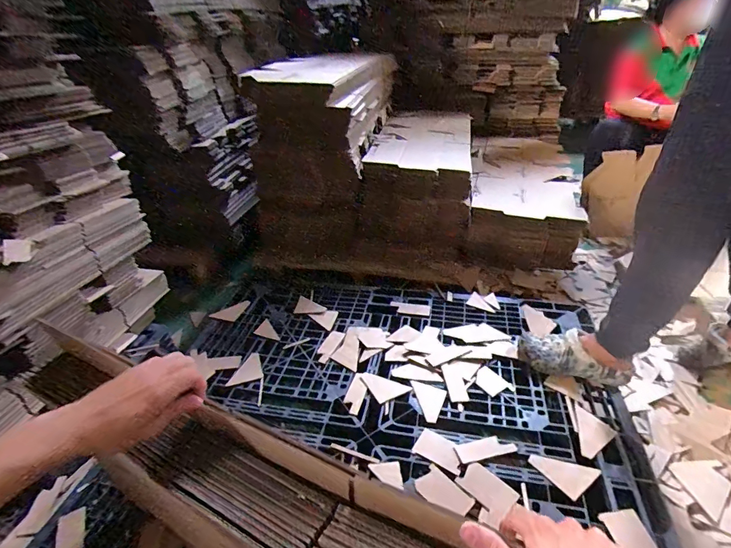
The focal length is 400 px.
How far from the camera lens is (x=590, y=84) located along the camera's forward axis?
2002mm

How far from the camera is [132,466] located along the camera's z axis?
0.41 m

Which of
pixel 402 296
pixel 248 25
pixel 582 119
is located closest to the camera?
pixel 402 296

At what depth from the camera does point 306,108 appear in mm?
1329

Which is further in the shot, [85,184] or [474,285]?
[474,285]

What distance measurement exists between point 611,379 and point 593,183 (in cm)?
110.8

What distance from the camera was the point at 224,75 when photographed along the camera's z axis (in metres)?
1.68

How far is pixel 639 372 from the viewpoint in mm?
1073

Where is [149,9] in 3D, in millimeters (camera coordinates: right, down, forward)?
(-673, -826, 1256)

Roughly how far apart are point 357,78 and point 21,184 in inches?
38.84

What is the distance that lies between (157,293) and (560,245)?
4.172ft

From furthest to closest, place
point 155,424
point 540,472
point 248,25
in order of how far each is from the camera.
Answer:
point 248,25, point 540,472, point 155,424

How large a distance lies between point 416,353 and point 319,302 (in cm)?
36.7

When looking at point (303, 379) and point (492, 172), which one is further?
point (492, 172)

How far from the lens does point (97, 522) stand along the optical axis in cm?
71.0

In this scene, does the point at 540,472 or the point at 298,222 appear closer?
the point at 540,472

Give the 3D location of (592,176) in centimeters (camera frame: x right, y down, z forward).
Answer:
(98.0, -42.1, 173.3)

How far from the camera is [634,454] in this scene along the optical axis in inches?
31.17

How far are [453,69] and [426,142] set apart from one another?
82.5 centimetres

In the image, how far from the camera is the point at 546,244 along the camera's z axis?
132.1 cm

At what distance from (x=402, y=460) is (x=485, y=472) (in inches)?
6.29

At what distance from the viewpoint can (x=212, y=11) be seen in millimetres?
1595

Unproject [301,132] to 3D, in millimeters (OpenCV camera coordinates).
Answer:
(-219, -482, 1373)
